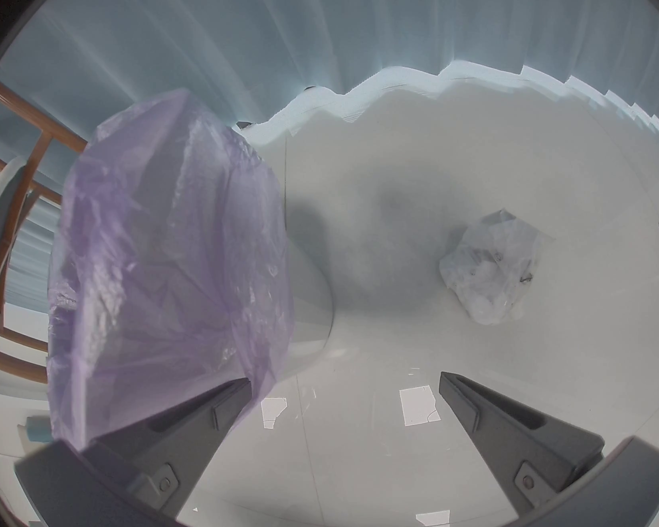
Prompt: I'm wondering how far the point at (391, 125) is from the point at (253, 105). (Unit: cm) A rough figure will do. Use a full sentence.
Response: The vector from the point at (253, 105) to the point at (391, 125) has a length of 30cm.

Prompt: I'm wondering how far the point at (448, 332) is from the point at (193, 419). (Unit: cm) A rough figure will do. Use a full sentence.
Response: The vector from the point at (193, 419) to the point at (448, 332) has a length of 24cm.

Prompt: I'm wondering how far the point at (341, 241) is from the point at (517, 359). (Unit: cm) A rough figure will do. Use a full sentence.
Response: The vector from the point at (517, 359) to the point at (341, 241) has a length of 28cm.

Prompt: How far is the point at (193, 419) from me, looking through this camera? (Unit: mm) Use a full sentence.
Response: The point at (193, 419) is at a depth of 49mm.

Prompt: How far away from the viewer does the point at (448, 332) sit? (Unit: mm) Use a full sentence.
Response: The point at (448, 332) is at a depth of 208mm.

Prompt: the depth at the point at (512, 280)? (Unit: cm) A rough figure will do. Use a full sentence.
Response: The camera sees the point at (512, 280) at a depth of 15cm.

